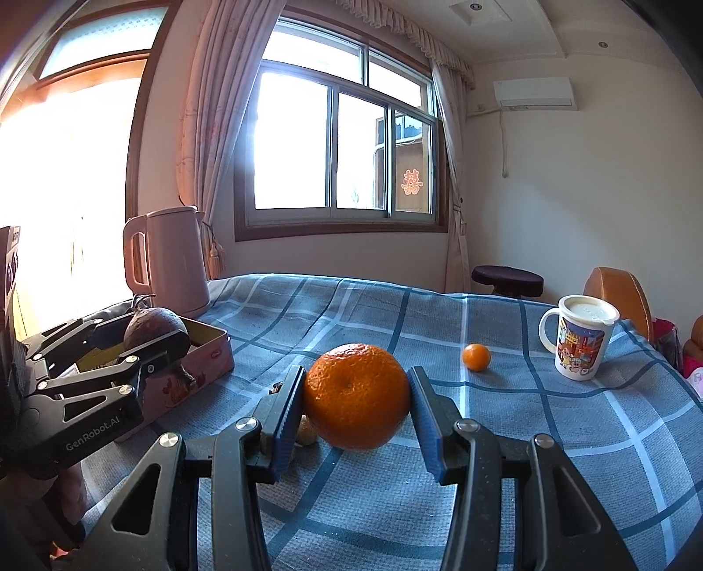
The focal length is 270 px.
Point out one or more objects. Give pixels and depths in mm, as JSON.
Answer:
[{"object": "passion fruit", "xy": [154, 327], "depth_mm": 136}, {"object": "pink tin box", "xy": [207, 352], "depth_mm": 275}, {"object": "mug", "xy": [580, 341], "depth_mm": 248}]

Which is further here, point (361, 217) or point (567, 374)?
point (361, 217)

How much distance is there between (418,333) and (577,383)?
0.254 meters

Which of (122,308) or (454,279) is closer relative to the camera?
(122,308)

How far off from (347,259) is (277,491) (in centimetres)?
156.3

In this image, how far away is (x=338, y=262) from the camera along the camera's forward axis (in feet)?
5.304

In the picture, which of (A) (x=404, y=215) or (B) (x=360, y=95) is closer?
(B) (x=360, y=95)

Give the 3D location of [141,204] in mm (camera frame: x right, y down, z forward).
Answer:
(-933, -430, 847)

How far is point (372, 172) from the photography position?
1764 millimetres

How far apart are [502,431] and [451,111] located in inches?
96.92

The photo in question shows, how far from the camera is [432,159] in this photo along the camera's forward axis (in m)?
2.048

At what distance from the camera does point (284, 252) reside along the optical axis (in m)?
1.377

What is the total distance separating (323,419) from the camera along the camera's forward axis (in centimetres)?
9.5

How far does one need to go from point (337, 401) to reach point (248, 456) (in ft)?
0.132

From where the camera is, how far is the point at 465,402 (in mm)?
246

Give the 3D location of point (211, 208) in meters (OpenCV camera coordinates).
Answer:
(-0.609, -0.402, 0.984)

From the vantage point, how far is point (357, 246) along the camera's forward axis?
168.6cm

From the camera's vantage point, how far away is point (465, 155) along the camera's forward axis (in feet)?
7.251
